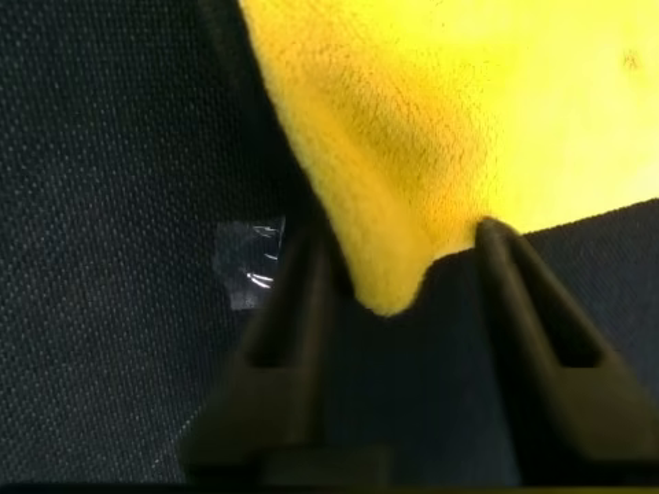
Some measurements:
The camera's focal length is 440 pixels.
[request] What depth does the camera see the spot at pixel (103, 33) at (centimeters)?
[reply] 9.9
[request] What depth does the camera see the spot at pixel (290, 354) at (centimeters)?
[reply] 8.1
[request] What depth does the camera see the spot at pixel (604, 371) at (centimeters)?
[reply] 7.2
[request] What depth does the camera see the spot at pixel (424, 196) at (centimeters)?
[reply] 11.6
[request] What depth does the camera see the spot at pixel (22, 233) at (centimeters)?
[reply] 10.7
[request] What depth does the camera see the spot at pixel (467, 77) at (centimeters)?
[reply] 11.1
